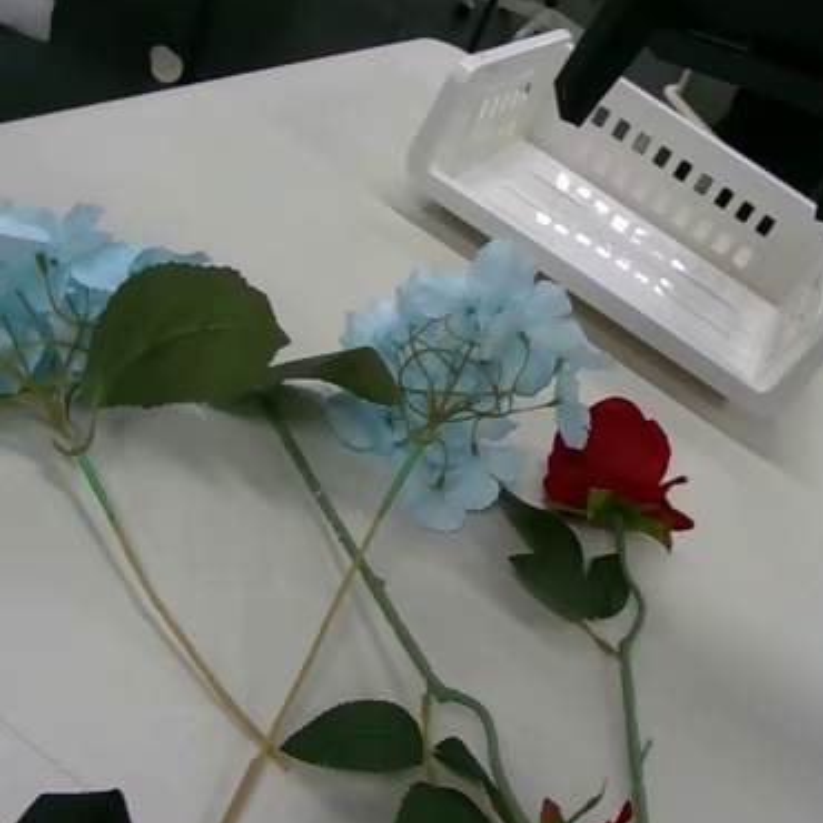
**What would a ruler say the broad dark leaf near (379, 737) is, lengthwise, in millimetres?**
About 53 mm.

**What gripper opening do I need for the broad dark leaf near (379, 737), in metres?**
About 0.027 m, judging by the image.

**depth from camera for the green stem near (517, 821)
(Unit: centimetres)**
Somewhere near 35.9 cm.

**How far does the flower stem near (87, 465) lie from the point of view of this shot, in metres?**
0.400 m or so.

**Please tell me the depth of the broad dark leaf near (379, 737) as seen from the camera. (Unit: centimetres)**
The depth is 35.2 cm.

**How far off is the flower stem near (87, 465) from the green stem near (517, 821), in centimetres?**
Somewhere around 24.8 cm.

